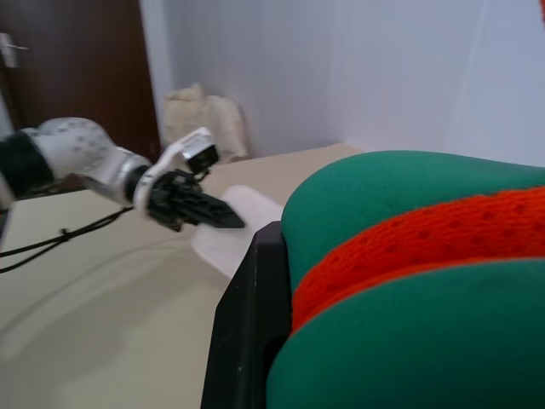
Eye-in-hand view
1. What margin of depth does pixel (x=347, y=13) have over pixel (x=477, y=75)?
approximately 195 millimetres
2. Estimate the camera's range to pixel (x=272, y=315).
approximately 63 millimetres
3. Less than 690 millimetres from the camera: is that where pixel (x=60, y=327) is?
yes
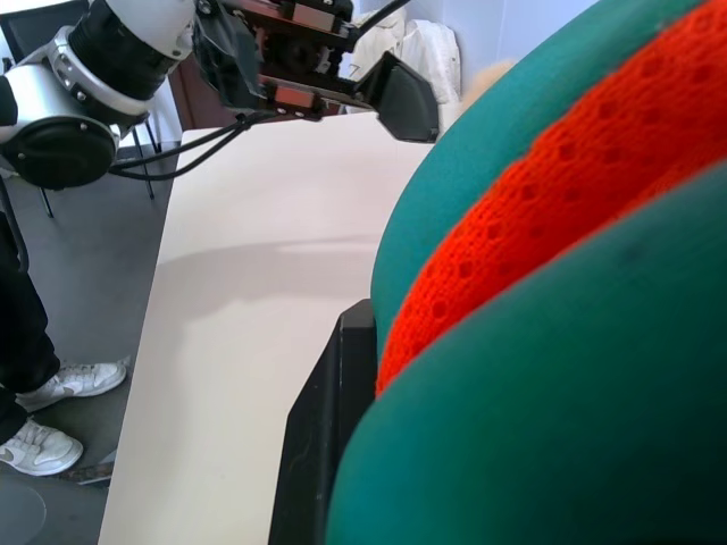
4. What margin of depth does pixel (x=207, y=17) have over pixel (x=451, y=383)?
approximately 134 millimetres
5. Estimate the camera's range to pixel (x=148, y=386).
approximately 295 millimetres
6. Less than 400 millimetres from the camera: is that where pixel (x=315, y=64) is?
yes
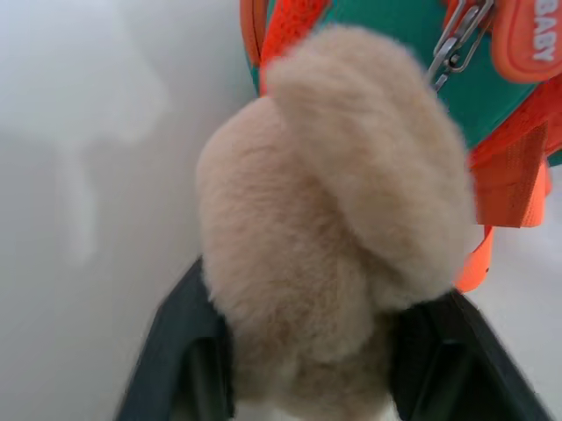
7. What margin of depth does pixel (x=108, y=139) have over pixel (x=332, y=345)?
approximately 68 millimetres
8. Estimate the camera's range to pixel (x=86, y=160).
approximately 126 millimetres
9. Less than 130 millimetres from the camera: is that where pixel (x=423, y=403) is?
yes
